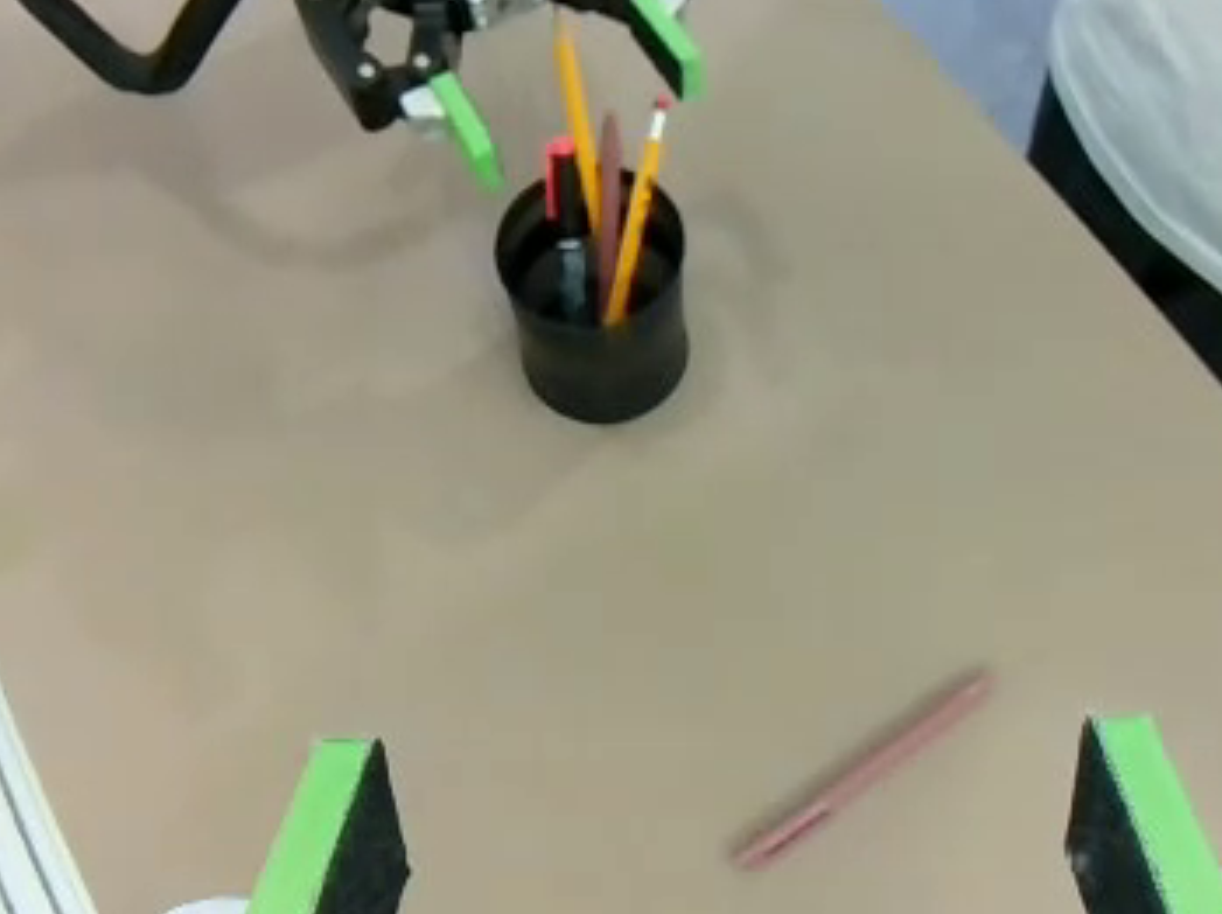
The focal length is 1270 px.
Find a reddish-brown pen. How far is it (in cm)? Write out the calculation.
Location: (856, 772)
Opposite edges: (740, 862), (992, 673)
Size in pixels = sqrt((992 - 740)^2 + (862 - 673)^2) = 315 px
Physical size ≈ 13.9 cm
Distance from the camera = focal length * physical size / size in pixels = 1270 * 13.9 / 315 = 56.0 cm
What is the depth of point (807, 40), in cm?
70.9
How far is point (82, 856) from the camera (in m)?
0.52
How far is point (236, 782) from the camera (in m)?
0.53
